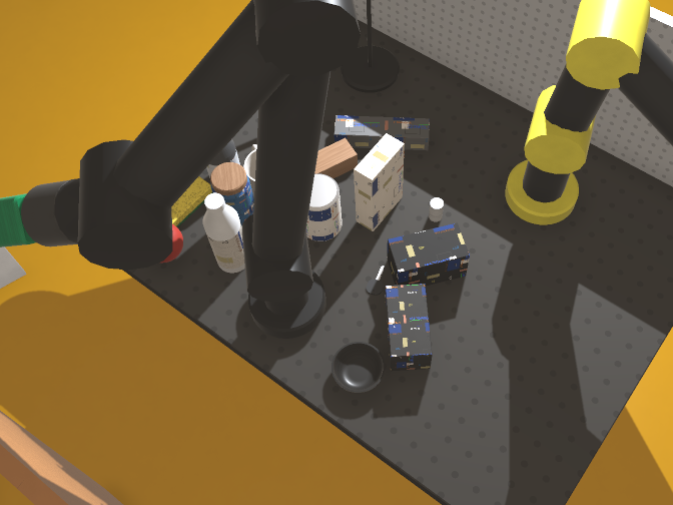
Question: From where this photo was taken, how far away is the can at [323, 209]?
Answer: 1.31 m

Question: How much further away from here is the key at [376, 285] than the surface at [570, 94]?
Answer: 0.21 m

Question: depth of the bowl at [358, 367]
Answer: 1.27 m

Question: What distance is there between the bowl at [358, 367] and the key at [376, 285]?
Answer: 0.15 m

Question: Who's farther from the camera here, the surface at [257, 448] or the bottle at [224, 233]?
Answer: the surface at [257, 448]

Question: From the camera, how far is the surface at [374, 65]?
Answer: 1.57 m

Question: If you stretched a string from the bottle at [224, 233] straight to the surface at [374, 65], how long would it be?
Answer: 0.53 m

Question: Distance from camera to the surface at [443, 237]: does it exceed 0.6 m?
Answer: yes

